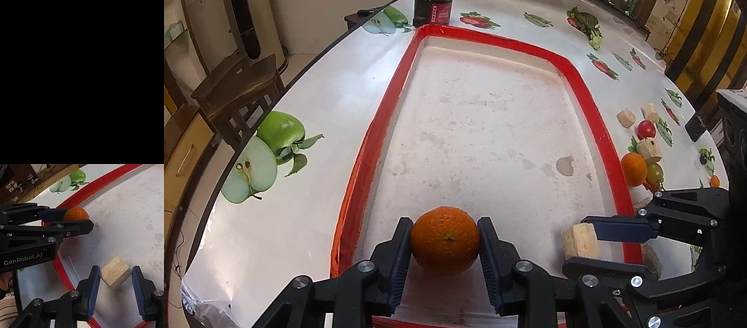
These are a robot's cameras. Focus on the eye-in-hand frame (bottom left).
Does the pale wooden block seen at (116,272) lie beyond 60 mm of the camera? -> Yep.
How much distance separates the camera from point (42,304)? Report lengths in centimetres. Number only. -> 7.7
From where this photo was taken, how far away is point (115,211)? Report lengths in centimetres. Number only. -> 18.8
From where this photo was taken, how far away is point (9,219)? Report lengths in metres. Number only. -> 0.141
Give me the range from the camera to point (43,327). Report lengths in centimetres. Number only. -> 6.5
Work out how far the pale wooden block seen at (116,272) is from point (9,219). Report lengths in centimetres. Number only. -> 14.2
